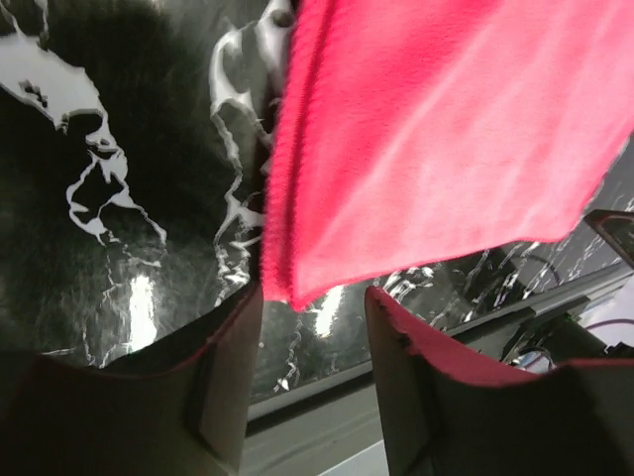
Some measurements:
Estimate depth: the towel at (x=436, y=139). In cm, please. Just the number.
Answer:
16.8
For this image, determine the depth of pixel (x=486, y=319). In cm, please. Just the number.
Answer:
38.6
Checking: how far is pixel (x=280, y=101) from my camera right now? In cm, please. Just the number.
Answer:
12.8
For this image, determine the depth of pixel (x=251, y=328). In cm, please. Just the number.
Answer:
12.6
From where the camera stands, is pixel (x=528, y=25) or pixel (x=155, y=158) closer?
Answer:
pixel (x=155, y=158)
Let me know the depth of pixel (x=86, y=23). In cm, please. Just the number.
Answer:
8.9
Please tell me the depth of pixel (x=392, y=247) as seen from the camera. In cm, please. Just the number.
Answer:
19.5
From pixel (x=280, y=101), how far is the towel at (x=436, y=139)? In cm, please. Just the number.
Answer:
7.5
